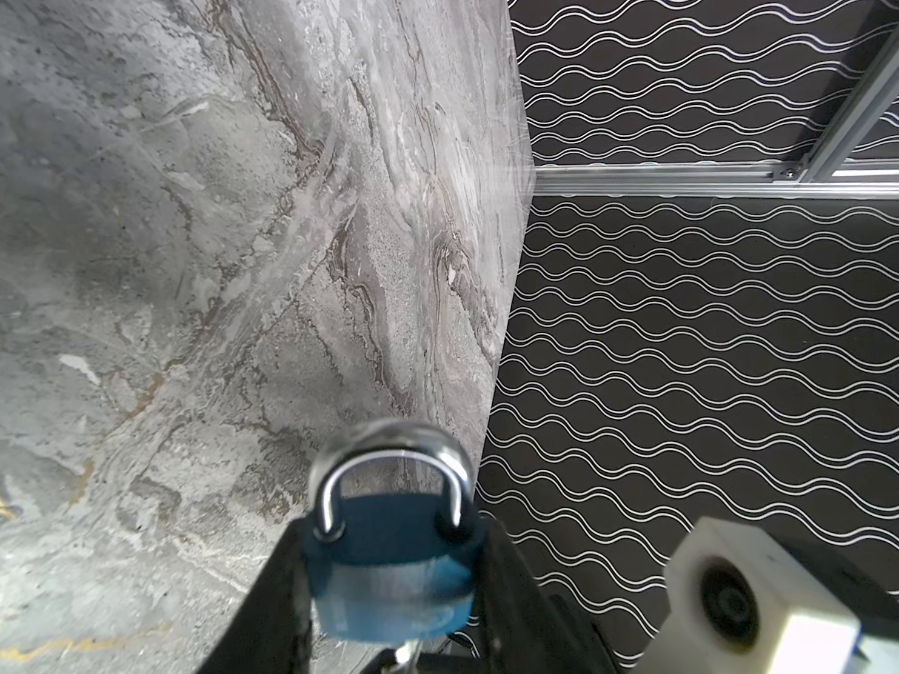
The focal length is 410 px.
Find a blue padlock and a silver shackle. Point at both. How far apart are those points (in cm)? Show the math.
Blue padlock: pixel (391, 549), depth: about 7.9 cm
Silver shackle: pixel (387, 437), depth: about 7.2 cm
Offset in the image plane: about 2.3 cm
Depth offset = 7.9 - 7.2 = 0.7 cm
Total distance = sqrt(offset in the image plane^2 + depth offset^2) = sqrt(2.3^2 + 0.7^2) = 2.4 cm
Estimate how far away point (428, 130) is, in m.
0.329
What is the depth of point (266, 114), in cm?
18.2
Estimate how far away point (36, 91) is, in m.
0.111
